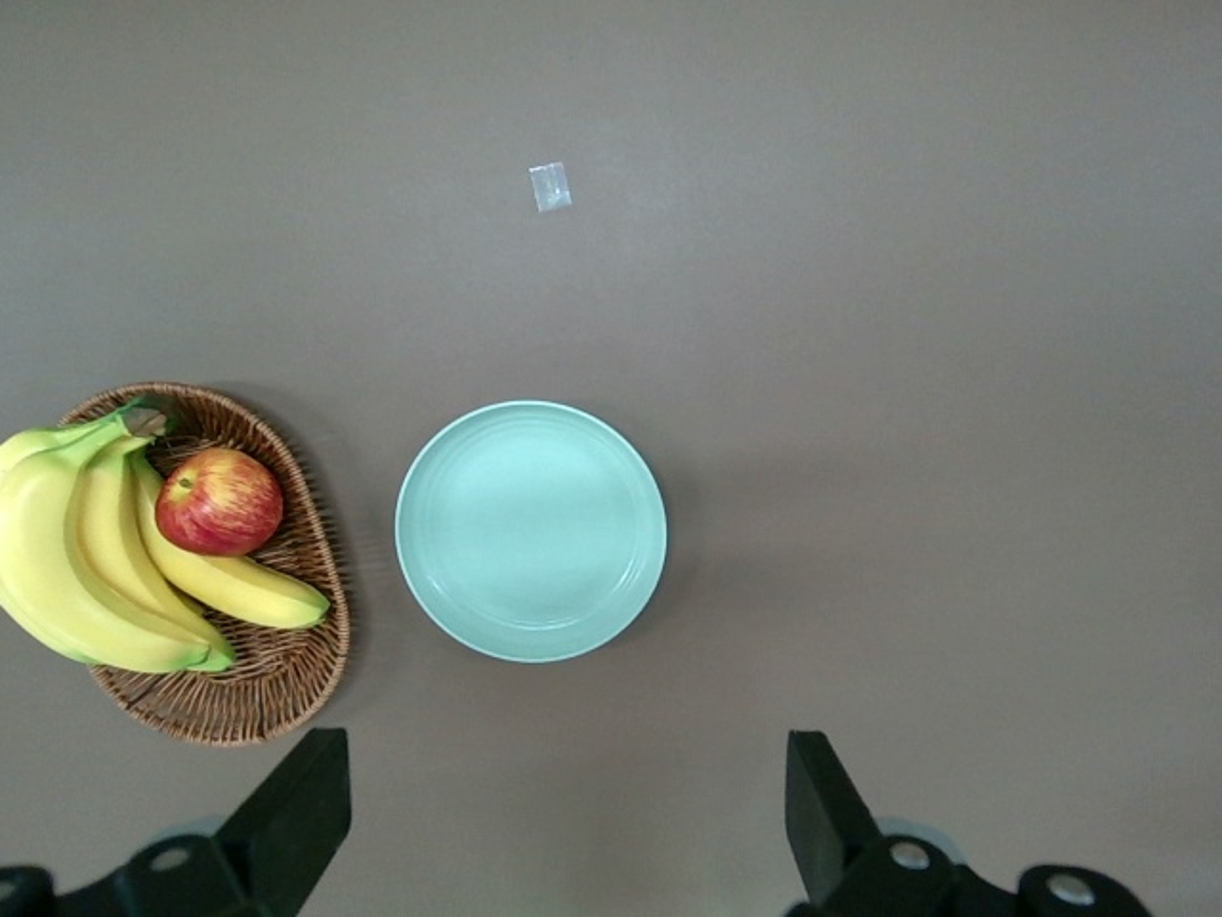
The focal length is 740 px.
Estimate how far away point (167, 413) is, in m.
0.482
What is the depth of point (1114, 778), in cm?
60.3
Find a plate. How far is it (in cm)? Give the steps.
Location: (531, 530)
Edge pixels: (396, 532), (667, 532)
Span in pixels = 667 − 396 = 271 px
Actual span ≈ 19.7 cm
Distance from the camera = focal length × actual span / span in pixels = 740 × 19.7 / 271 = 53.8 cm
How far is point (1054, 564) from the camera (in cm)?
56.9
